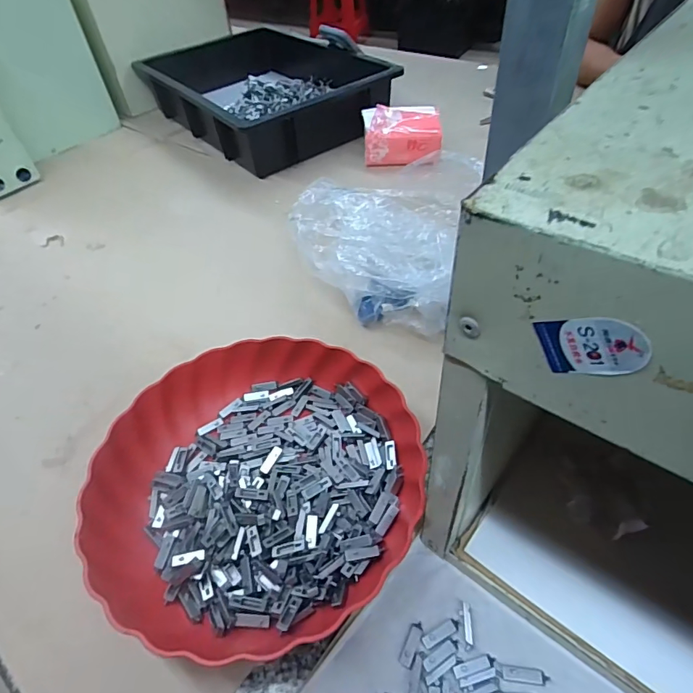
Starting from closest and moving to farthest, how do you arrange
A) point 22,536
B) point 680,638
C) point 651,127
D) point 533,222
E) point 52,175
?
point 533,222
point 651,127
point 680,638
point 22,536
point 52,175

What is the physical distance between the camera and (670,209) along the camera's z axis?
12.0cm

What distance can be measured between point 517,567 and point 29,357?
1.693 ft

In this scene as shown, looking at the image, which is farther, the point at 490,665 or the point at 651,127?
the point at 490,665

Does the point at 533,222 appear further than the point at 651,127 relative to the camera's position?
No

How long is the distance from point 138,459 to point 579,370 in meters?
0.350

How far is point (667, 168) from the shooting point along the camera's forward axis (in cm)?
13.3

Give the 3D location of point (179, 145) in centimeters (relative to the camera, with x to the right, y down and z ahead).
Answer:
(-30.4, -36.6, 83.1)

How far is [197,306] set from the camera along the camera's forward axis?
21.14 inches

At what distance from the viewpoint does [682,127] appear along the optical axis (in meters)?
0.148

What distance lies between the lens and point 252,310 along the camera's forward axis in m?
0.523

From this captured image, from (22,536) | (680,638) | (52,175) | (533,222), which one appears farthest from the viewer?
(52,175)

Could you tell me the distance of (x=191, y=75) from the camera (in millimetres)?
946

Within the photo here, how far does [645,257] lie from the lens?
0.111m

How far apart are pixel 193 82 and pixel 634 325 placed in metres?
1.064

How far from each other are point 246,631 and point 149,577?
0.079 m

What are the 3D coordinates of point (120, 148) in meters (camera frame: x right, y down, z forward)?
(-0.413, -0.361, 0.835)

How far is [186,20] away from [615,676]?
1.178 m

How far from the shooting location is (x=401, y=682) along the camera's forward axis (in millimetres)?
281

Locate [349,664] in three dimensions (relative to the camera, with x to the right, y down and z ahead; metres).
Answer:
(0.002, 0.202, 0.290)

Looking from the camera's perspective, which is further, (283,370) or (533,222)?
(283,370)

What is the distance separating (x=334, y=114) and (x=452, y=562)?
66.1 centimetres

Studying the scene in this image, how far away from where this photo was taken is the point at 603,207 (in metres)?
0.124
